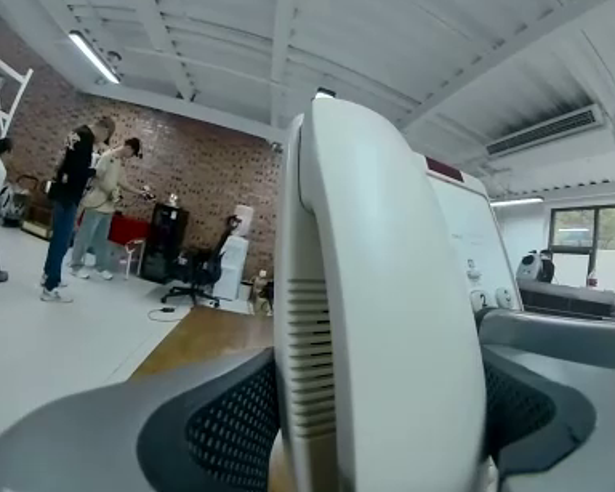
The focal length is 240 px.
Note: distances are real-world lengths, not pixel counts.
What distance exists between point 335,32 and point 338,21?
0.402 ft

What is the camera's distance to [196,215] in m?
3.457

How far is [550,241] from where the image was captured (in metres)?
2.890

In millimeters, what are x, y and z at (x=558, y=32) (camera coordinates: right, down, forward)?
(1411, -1301, 587)

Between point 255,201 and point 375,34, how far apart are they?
104.26 inches

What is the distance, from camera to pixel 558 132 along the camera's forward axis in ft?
4.063

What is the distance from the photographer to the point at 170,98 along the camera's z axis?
3.291 m

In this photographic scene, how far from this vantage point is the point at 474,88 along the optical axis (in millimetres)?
1543

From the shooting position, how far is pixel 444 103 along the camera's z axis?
1.767 metres

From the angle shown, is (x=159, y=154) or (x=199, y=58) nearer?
(x=199, y=58)

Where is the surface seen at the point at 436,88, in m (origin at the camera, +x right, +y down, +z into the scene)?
(1.160, -1.520, 1.782)

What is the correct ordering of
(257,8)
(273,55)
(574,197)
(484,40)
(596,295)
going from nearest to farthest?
(596,295), (484,40), (257,8), (273,55), (574,197)

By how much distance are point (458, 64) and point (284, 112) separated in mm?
2412

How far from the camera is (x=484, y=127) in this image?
2008mm

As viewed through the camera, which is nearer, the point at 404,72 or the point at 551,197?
the point at 404,72

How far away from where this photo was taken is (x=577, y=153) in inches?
51.48

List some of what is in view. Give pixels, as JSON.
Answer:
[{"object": "handset", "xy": [381, 358]}]

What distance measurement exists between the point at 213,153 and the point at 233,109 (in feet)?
2.381
